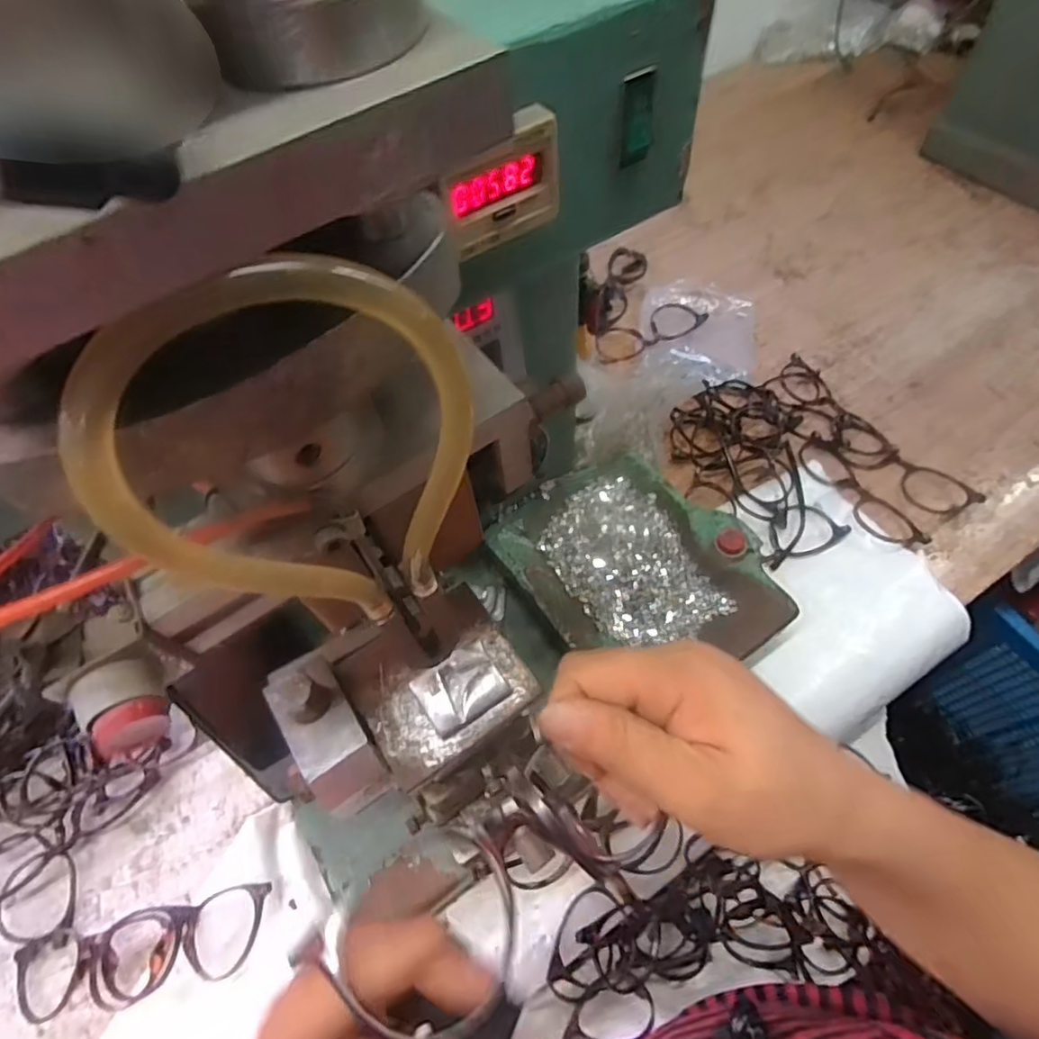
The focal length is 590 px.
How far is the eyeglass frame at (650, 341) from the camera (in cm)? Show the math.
Endpoints: (594, 347), (708, 315)
Physical size ≈ 15.1 cm
Apparent size = sqrt((708 - 594)^2 + (347 - 315)^2) = 118 px
Depth = focal length * physical size / apparent size = 590 * 15.1 / 118 = 75.5 cm
